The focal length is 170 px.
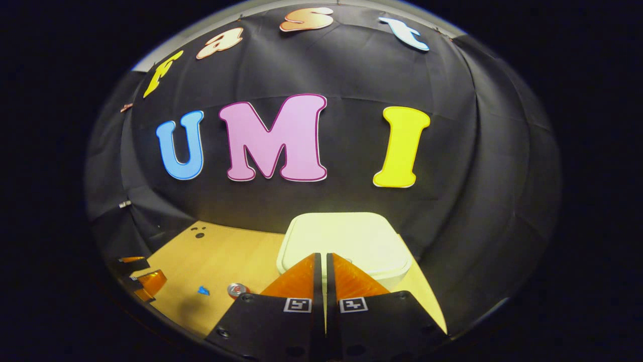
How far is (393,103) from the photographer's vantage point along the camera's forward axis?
384mm

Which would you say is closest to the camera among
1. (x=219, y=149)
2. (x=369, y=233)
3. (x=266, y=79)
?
(x=369, y=233)

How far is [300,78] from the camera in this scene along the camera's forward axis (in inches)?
14.42

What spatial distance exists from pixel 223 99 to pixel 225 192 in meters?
0.40

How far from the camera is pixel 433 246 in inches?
23.78

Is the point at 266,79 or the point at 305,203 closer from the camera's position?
the point at 266,79

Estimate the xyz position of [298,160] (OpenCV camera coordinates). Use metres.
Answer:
(-0.073, -0.087, 0.481)

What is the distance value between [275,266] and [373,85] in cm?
74.5

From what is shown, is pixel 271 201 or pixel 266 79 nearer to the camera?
pixel 266 79

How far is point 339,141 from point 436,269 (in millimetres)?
816

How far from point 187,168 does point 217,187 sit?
0.17m

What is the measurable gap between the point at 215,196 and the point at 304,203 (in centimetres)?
38.5

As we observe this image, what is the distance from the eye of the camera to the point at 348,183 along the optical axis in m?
0.52

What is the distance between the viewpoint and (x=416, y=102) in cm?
37.3

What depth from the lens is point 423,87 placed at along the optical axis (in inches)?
13.76

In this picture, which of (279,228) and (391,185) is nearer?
(391,185)

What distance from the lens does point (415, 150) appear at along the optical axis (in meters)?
0.44

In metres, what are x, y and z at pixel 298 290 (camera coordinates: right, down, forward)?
(-0.015, 0.075, 0.081)

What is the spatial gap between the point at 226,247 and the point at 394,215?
0.71 m

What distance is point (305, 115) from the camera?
1.361ft

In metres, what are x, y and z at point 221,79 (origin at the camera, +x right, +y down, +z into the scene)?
(-0.338, -0.406, 0.346)

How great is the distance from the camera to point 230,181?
529 millimetres

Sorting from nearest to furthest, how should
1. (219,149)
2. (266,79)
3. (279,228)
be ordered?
(266,79), (219,149), (279,228)
